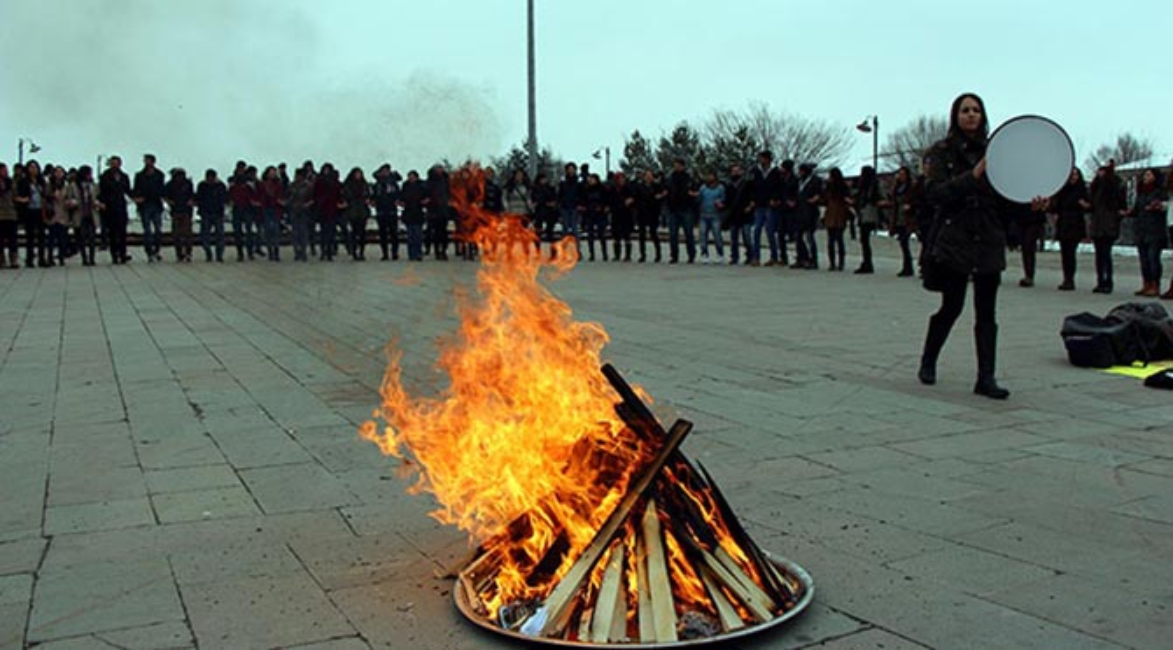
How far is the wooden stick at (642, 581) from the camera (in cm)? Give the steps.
Endpoints: (637, 534), (647, 642)
Real span ≈ 33.3 cm
Span in pixels = √((647 − 637)² + (642 − 534)²) = 108 px
Focal length ≈ 1060 px
Depth = focal length × real span / span in pixels = 1060 × 33.3 / 108 = 326.8 cm
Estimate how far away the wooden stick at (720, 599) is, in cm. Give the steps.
Endpoints: (701, 568), (737, 629)
Real span ≈ 22.0 cm
Span in pixels = √((737 − 701)² + (629 − 568)²) = 71 px
Depth = focal length × real span / span in pixels = 1060 × 22.0 / 71 = 328.5 cm
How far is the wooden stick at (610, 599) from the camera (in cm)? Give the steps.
Endpoints: (618, 545), (616, 641)
Real span ≈ 29.3 cm
Span in pixels = √((618 − 616)² + (641 − 545)²) = 96 px
Depth = focal length × real span / span in pixels = 1060 × 29.3 / 96 = 323.5 cm
